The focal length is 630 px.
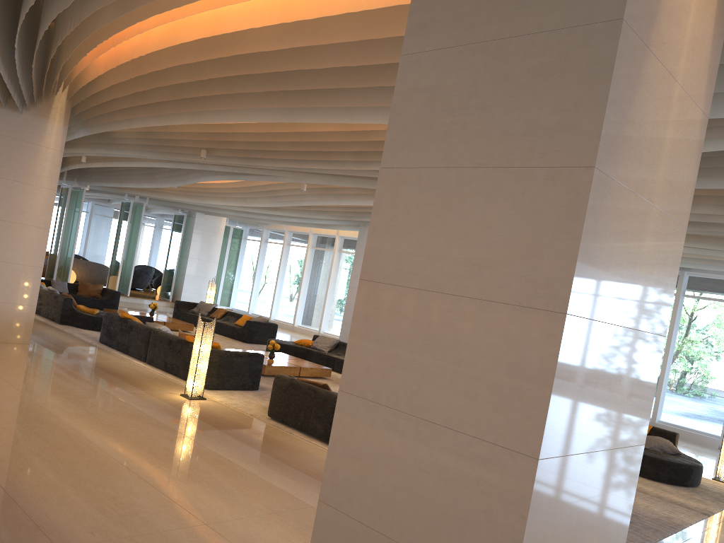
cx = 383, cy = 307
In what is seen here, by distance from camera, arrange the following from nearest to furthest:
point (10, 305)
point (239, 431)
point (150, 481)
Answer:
point (150, 481) → point (239, 431) → point (10, 305)

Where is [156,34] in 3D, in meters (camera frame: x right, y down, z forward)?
(-2.42, -2.90, 6.67)

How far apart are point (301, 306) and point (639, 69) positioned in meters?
19.6

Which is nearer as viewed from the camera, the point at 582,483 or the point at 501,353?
the point at 501,353

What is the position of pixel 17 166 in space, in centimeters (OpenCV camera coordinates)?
(-559, -215, 956)

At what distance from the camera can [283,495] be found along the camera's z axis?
5.29 meters

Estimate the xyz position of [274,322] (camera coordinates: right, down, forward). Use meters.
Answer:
(-3.93, 0.52, 22.59)

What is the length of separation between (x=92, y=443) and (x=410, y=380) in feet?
12.7

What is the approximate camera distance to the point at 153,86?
7.50 metres

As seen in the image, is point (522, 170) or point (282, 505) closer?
point (522, 170)

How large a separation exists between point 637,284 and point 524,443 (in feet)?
3.48

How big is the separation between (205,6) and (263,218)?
1442 cm

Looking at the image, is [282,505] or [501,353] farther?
[282,505]

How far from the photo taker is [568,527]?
9.72 ft

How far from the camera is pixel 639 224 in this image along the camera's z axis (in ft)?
9.99

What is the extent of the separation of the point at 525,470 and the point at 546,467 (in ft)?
0.32

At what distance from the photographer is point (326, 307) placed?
20928mm

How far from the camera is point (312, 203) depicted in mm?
13988

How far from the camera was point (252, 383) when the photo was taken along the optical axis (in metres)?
9.52

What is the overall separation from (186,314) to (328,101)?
12544 mm

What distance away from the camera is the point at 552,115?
2.78 m

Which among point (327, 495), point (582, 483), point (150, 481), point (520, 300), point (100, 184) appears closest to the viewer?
point (520, 300)

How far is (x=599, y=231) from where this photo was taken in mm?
2736
